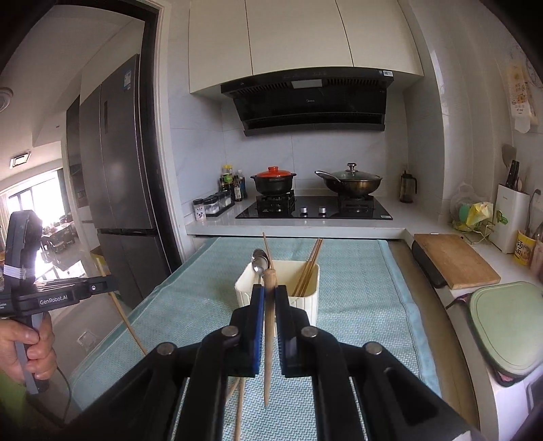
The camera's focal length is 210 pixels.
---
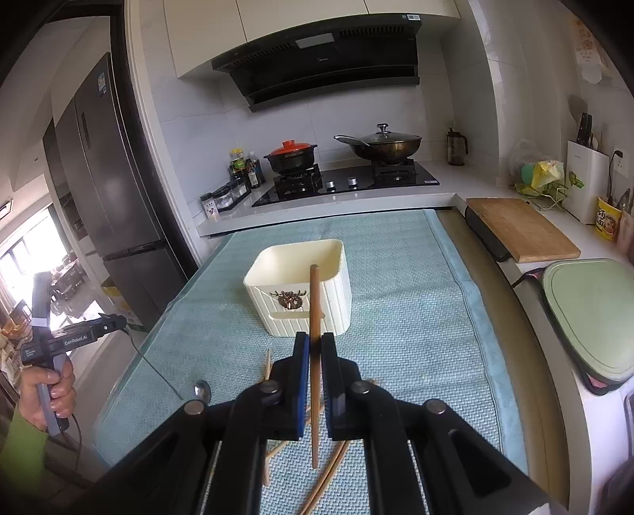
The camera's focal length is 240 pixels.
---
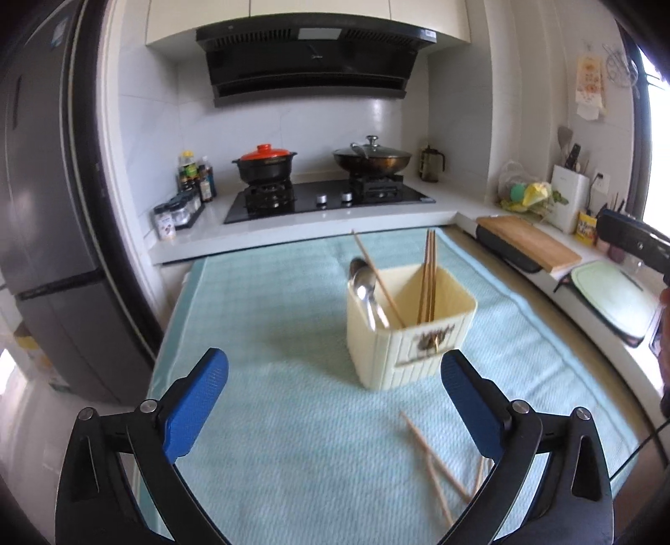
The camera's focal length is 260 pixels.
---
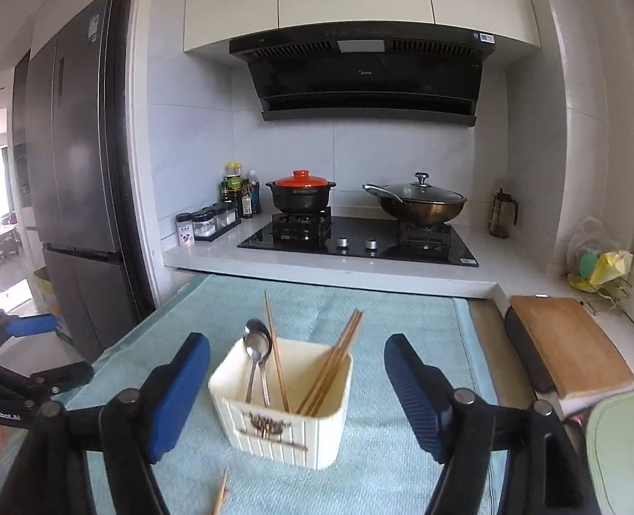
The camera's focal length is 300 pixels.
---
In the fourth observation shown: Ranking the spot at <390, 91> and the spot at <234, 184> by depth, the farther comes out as the spot at <234, 184>.
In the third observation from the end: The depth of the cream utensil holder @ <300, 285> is 36 cm.
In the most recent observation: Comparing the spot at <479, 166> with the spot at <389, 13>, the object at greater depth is the spot at <479, 166>.
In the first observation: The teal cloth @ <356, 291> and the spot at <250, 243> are 49 cm apart.
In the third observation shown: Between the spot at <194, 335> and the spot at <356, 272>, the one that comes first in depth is the spot at <356, 272>.
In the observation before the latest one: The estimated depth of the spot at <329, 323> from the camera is 48 cm.
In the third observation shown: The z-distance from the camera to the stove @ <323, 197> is 85 cm.
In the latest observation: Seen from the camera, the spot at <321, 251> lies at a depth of 91 cm.
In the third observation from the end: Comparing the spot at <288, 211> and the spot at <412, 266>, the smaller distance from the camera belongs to the spot at <412, 266>.
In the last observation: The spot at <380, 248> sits 92 cm from the camera.
